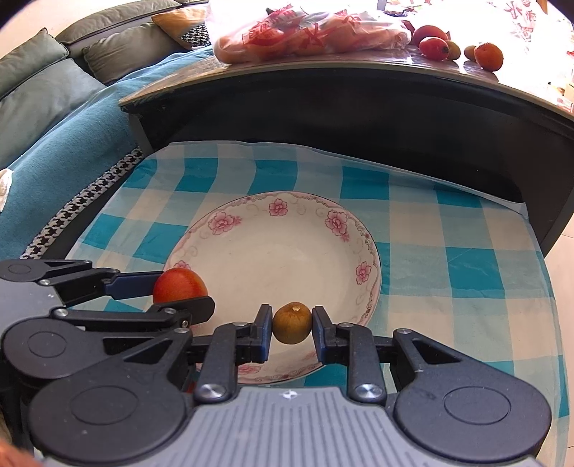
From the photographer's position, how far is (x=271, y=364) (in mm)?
173

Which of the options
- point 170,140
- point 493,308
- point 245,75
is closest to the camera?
point 493,308

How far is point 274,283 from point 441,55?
288 millimetres

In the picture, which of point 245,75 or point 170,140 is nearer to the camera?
point 245,75

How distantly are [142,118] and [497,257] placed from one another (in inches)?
19.44

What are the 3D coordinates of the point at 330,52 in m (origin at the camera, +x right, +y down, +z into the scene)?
(0.044, -0.208, 0.223)

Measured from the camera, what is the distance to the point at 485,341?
6.42 inches

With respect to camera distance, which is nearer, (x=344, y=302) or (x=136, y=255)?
(x=344, y=302)

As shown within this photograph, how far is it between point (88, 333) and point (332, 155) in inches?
11.04

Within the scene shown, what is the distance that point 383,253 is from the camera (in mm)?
240

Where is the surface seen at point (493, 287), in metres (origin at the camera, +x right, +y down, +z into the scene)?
(0.184, 0.033, 0.189)

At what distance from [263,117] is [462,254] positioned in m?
0.262

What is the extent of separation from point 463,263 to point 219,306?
8.94 inches

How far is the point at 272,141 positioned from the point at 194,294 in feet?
0.708

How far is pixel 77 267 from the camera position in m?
0.147

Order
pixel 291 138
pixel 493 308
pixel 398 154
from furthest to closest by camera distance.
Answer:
1. pixel 291 138
2. pixel 398 154
3. pixel 493 308

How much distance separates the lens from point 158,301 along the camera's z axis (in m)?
0.176

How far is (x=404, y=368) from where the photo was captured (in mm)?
73

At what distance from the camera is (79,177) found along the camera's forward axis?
30.3 centimetres

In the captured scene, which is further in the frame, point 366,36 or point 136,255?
point 136,255

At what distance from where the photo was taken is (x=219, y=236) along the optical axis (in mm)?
263

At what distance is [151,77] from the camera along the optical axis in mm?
417

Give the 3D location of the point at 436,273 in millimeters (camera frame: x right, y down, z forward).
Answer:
(132, 21, 214)
